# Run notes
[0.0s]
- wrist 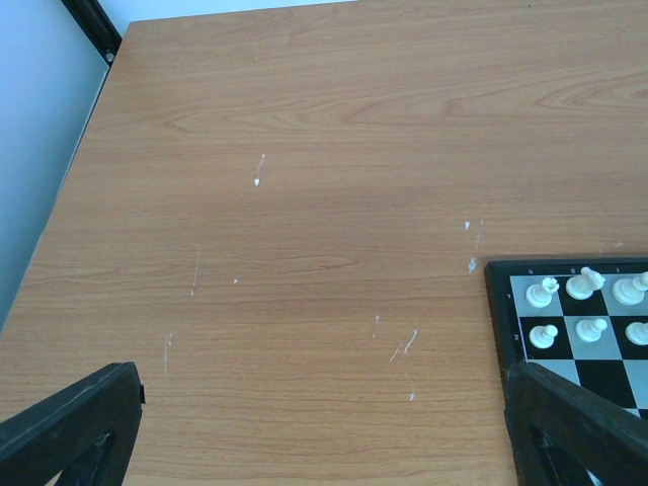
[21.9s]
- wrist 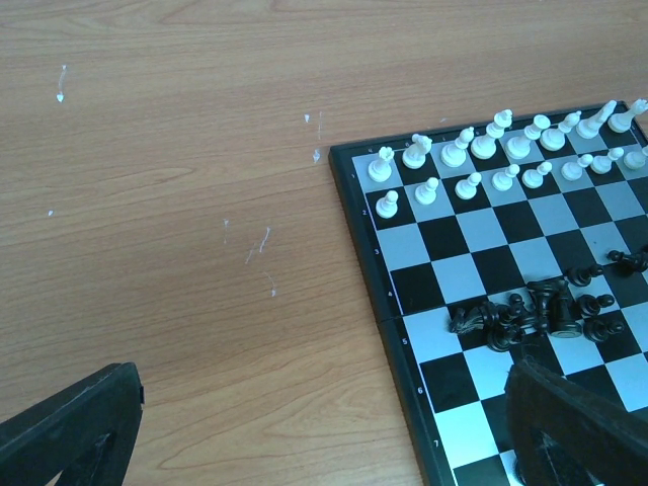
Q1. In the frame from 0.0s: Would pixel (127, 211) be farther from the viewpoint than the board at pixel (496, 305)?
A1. yes

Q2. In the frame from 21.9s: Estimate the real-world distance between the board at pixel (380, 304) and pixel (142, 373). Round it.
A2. 6 inches

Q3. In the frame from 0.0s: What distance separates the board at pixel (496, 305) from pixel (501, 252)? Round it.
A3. 2 inches

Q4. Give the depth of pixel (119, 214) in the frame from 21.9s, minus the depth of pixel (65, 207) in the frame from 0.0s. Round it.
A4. -5 inches

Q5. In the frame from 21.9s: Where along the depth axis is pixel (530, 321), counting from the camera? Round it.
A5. 10 inches

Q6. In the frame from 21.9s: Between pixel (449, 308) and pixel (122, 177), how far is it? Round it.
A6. 10 inches

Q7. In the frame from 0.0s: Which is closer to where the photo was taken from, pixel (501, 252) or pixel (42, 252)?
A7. pixel (501, 252)

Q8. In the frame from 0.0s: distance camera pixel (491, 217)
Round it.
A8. 14 inches

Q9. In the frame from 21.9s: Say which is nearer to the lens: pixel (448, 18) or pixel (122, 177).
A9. pixel (122, 177)

